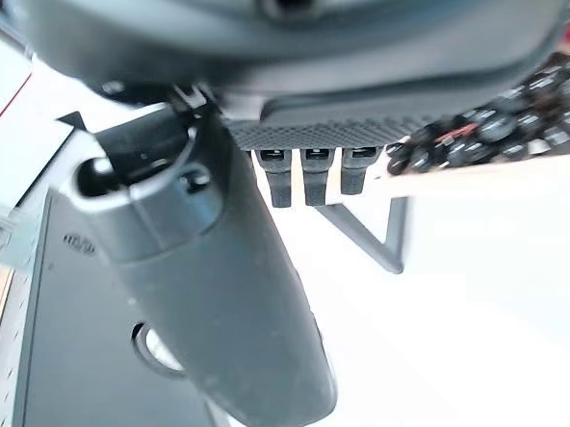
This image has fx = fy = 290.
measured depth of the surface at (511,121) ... 186 millimetres
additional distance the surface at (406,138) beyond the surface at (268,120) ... 167 millimetres
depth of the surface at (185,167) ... 50 millimetres
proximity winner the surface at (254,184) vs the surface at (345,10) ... the surface at (345,10)
